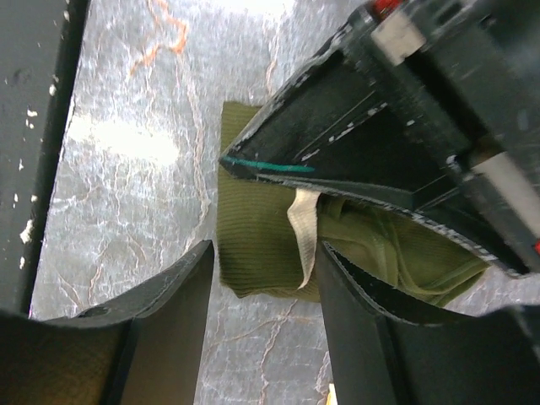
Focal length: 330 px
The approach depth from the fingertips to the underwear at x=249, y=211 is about 1.9 centimeters.
